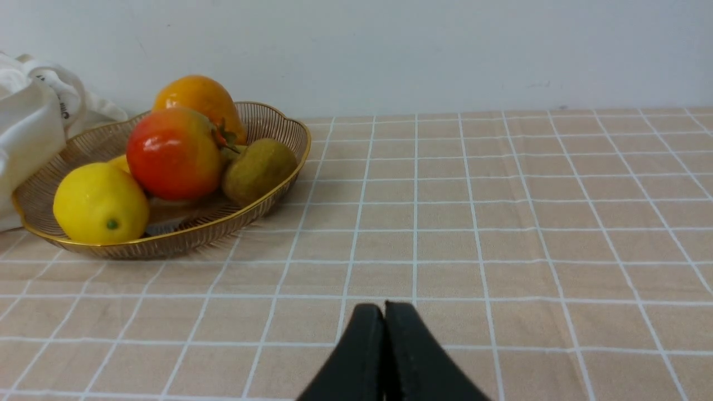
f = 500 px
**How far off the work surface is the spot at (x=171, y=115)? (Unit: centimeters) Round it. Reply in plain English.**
Measured up from the work surface, the spot at (x=171, y=115) is at 9 cm.

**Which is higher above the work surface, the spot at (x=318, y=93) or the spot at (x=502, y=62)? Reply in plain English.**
The one that's higher is the spot at (x=502, y=62).

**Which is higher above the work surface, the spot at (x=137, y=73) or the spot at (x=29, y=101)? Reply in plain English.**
Of the spot at (x=137, y=73) and the spot at (x=29, y=101), the spot at (x=29, y=101) is higher.

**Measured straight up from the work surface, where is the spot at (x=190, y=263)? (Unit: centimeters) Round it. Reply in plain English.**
The spot at (x=190, y=263) is 0 cm above the work surface.

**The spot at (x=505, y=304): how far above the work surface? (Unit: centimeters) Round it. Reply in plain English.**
Relative to the work surface, the height of the spot at (x=505, y=304) is 0 cm.

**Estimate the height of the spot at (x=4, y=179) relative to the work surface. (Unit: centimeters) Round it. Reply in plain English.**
Measured up from the work surface, the spot at (x=4, y=179) is at 6 cm.

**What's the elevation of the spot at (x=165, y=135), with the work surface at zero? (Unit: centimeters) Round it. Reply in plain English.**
Relative to the work surface, the height of the spot at (x=165, y=135) is 8 cm.

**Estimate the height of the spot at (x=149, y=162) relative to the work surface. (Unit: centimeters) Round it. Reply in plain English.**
Relative to the work surface, the height of the spot at (x=149, y=162) is 7 cm.

